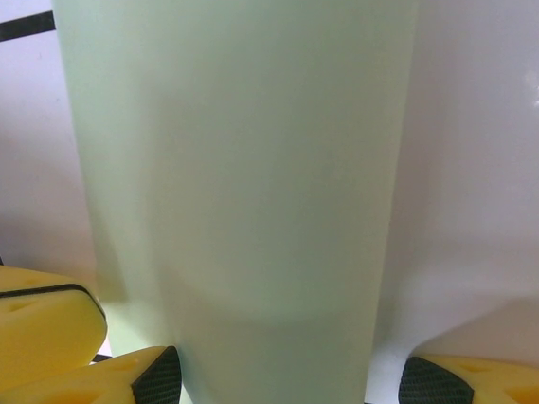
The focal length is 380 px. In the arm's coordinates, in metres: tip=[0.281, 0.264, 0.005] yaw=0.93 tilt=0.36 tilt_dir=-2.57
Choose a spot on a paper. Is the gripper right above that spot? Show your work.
Paper: at (244, 183)
Where the gripper would land: (299, 363)
Offset right in the image ≈ -0.007 m
Offset up in the image ≈ 0.047 m
Image right, in the arm's axes = (cos(yaw), sin(yaw)) = (cos(0.93), sin(0.93)) = (0.598, 0.802)
Image up, in the arm's axes = (-sin(yaw), cos(yaw)) = (-0.802, 0.598)
Move = offset right * image right + offset up * image up = -0.007 * (0.598, 0.802) + 0.047 * (-0.802, 0.598) = (-0.042, 0.022) m
Goal = tip + move = (0.281, 0.264) + (-0.042, 0.022) = (0.239, 0.286) m
Distance to move = sqrt((-0.042)^2 + 0.022^2) = 0.047 m
Lined up (within 0.02 m)? 0.047 >= 0.02, so no
